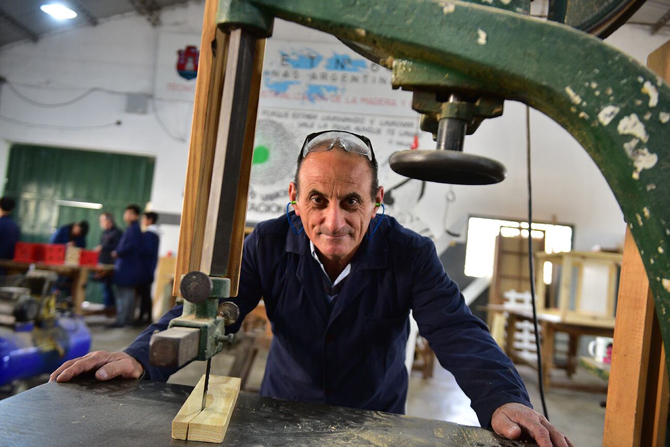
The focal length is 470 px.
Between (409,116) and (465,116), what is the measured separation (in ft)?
17.5

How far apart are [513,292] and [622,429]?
15.7ft

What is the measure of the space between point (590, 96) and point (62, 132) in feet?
24.4

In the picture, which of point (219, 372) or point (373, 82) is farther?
point (373, 82)

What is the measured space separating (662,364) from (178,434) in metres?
0.91

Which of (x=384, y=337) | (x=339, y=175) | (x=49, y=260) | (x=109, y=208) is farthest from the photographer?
(x=109, y=208)

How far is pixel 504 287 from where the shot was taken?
5.89 meters

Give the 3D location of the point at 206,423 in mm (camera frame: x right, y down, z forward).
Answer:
(-214, 333, 778)

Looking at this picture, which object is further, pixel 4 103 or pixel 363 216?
pixel 4 103

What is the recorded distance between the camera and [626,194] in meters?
0.61

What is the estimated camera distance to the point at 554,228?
609 cm

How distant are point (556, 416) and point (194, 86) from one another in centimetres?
576

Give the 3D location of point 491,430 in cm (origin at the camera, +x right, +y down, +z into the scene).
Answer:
(34, 45, 100)

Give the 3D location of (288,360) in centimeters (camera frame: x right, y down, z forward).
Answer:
(-15, 44, 149)

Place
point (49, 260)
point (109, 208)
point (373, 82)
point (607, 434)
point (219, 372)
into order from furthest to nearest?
point (109, 208), point (373, 82), point (49, 260), point (219, 372), point (607, 434)

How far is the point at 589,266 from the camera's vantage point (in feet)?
13.0

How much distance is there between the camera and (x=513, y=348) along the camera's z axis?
17.1 feet

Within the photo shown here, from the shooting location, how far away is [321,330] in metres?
1.44

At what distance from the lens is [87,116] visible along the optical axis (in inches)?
261

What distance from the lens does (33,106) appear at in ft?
21.9

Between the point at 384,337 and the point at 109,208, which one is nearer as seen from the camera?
the point at 384,337

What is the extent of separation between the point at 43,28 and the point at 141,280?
13.5ft

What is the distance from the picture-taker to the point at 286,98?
5891mm
